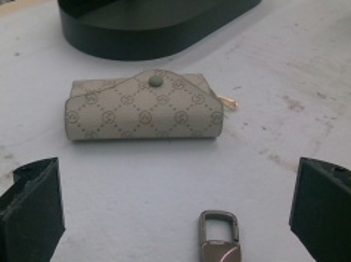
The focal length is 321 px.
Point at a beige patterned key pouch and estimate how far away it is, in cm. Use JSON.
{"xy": [145, 108], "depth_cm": 21.8}
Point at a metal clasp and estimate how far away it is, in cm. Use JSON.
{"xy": [220, 251], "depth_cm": 16.8}
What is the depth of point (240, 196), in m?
0.201
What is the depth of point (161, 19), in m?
0.370
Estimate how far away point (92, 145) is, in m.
0.229
